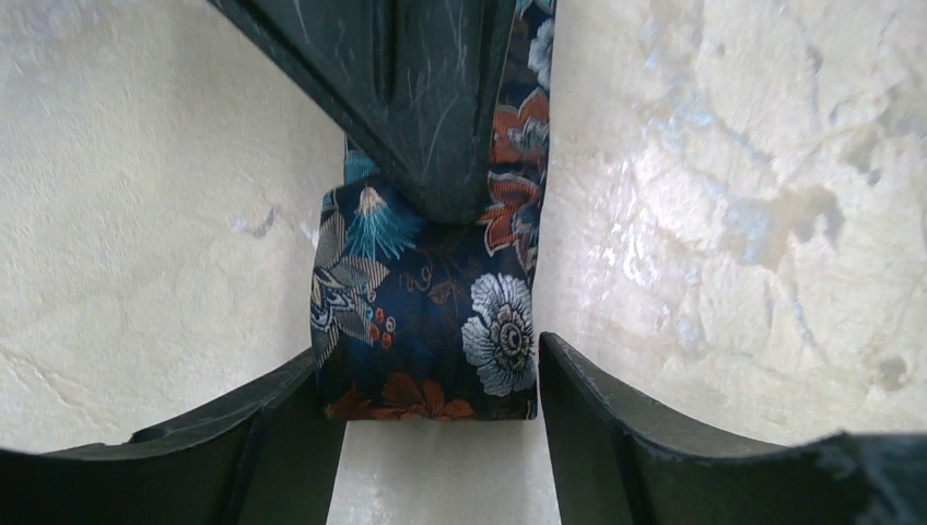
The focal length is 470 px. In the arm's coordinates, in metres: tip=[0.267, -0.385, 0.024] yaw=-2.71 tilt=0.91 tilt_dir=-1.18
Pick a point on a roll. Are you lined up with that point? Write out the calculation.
Roll: at (426, 317)
Where the gripper would land if lowered vertically: (446, 342)
Offset right in the picture ≈ -0.004 m
Offset up in the picture ≈ 0.010 m
Picture right, in the arm's axes = (cos(yaw), sin(yaw)) = (cos(-2.71), sin(-2.71)) = (-0.908, -0.418)
Picture up, in the arm's axes = (-sin(yaw), cos(yaw)) = (0.418, -0.908)
Move = offset right × picture right + offset up × picture up = -0.004 × (-0.908, -0.418) + 0.010 × (0.418, -0.908) = (0.008, -0.007) m
Goal = tip + move = (0.267, -0.385) + (0.008, -0.007) = (0.275, -0.392) m
Distance to move = √(0.008² + (-0.007)²) = 0.011 m
Lined up (within 0.02 m)? 0.011 < 0.02, so yes
